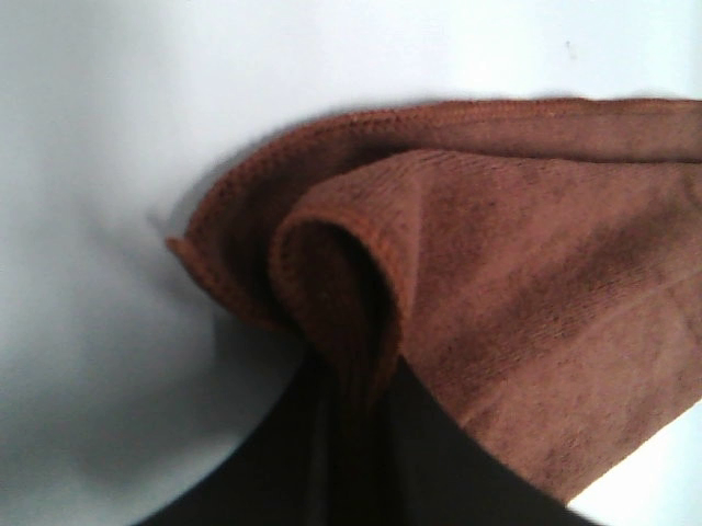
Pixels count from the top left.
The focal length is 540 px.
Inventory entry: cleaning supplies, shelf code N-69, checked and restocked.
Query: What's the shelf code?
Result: N-69
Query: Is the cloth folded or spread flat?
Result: Loosely folded and bunched
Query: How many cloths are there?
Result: Just one
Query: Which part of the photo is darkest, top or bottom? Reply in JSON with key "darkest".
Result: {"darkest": "bottom"}
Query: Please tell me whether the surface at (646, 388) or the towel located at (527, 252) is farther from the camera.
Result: The surface at (646, 388).
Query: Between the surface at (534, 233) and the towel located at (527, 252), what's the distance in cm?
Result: 0.6 cm.
